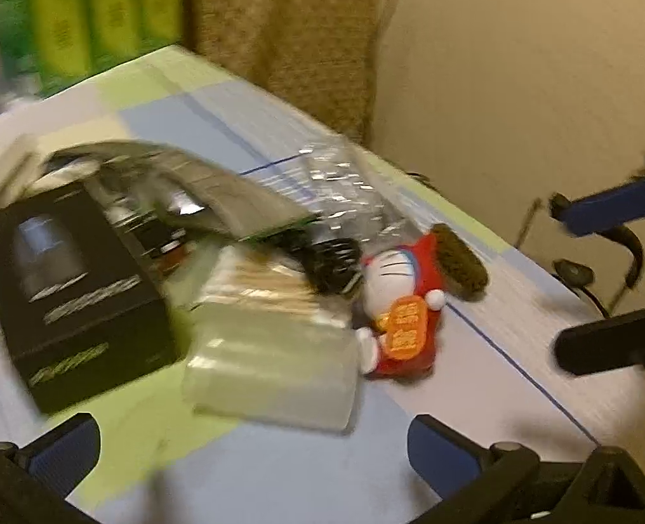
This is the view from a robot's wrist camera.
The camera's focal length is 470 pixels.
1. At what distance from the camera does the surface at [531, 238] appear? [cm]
Close to 84.0 cm.
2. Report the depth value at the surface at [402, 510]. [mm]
The surface at [402, 510] sits about 185 mm away.
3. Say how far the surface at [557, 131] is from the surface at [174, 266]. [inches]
They're about 28.1 in apart.
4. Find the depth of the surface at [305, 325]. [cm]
23.1 cm from the camera.
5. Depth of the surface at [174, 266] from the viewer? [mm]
Maybe 256 mm.
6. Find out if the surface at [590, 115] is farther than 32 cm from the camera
Yes
